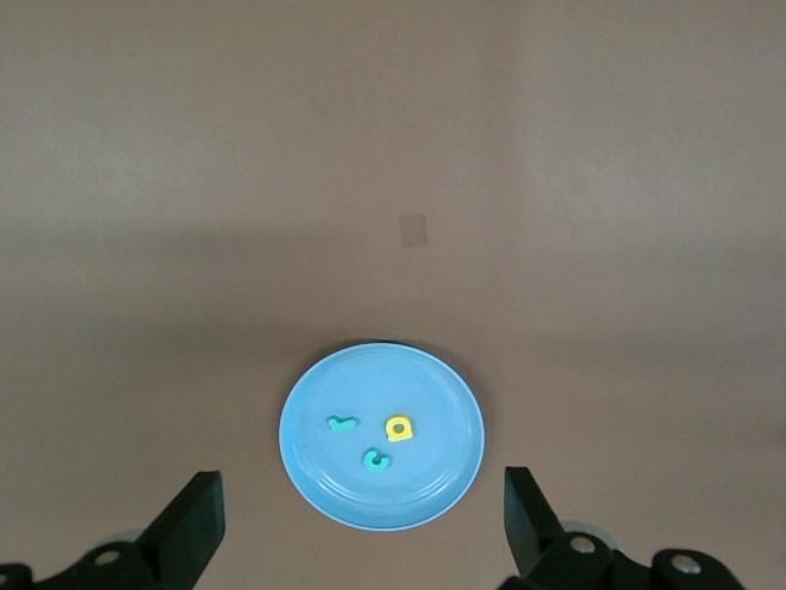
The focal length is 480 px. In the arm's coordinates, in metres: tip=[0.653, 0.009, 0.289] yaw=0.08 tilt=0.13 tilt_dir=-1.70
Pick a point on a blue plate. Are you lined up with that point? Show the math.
Blue plate: at (436, 472)
Going straight down, the gripper lands at: (394, 300)
Offset right in the image ≈ 0.040 m
Offset up in the image ≈ -0.176 m
Image right, in the arm's axes = (cos(yaw), sin(yaw)) = (cos(0.08), sin(0.08)) = (0.997, 0.080)
Image up, in the arm's axes = (-sin(yaw), cos(yaw)) = (-0.080, 0.997)
Move = offset right × image right + offset up × image up = 0.040 × (0.997, 0.080) + (-0.176) × (-0.080, 0.997) = (0.054, -0.172) m
Goal = tip + move = (0.653, 0.009) + (0.054, -0.172) = (0.707, -0.163) m
Distance to move = √(0.054² + (-0.172)²) = 0.180 m
Lined up (within 0.02 m)? 0.180 ≥ 0.02, so no
